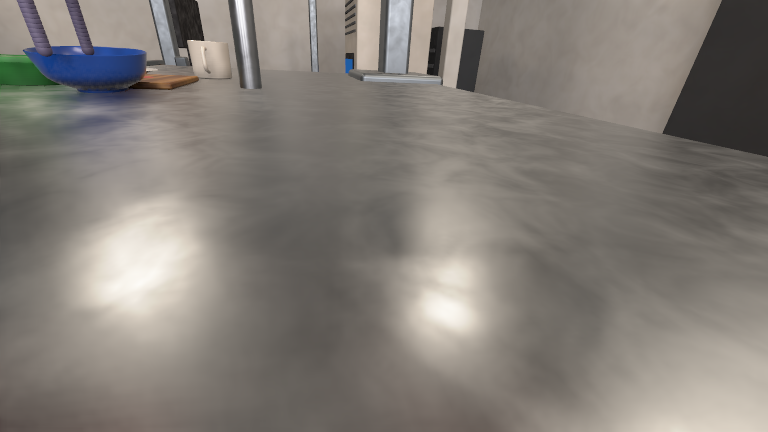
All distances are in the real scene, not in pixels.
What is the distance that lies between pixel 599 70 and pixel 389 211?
218.97 inches

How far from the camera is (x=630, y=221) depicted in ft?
0.66

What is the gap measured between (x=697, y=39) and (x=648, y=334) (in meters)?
4.92

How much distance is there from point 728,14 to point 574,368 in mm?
4808

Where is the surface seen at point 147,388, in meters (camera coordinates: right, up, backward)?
(-0.065, -0.048, -0.087)

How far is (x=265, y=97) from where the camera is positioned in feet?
2.11

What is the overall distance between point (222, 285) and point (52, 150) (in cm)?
27.1

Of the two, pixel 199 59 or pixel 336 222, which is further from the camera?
pixel 199 59

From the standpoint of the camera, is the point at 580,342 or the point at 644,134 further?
the point at 644,134

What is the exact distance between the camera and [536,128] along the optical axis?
49.1 centimetres

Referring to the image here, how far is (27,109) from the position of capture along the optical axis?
0.41 m

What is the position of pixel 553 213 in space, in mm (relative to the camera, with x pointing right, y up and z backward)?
(112, 2, -206)

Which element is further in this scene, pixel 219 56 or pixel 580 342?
pixel 219 56

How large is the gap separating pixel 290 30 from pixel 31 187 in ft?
24.26

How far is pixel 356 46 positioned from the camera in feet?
13.25

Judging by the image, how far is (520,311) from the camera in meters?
0.12

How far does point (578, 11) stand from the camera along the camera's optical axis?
465.7cm

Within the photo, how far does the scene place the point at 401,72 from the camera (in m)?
1.38

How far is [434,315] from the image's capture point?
0.12m

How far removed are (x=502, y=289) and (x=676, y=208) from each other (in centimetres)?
18.9

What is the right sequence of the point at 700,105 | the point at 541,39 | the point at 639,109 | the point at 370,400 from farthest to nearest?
the point at 541,39 → the point at 639,109 → the point at 700,105 → the point at 370,400

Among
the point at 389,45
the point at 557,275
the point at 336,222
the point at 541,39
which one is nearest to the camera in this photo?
the point at 557,275

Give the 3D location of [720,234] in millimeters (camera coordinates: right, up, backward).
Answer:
(206, -11, -192)
